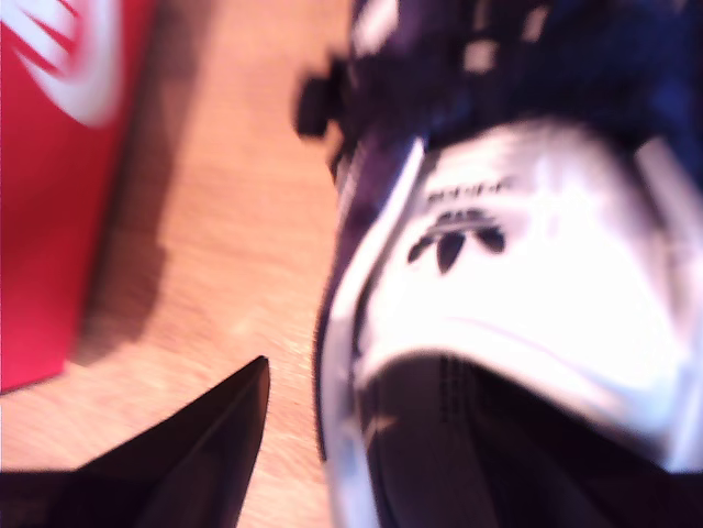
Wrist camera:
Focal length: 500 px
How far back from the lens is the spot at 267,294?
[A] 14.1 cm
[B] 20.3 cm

[B]

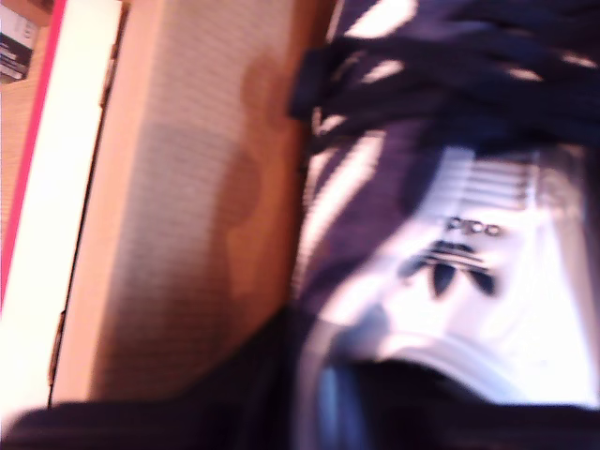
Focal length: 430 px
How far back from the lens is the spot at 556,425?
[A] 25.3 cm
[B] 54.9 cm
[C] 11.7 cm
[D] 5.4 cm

[D]

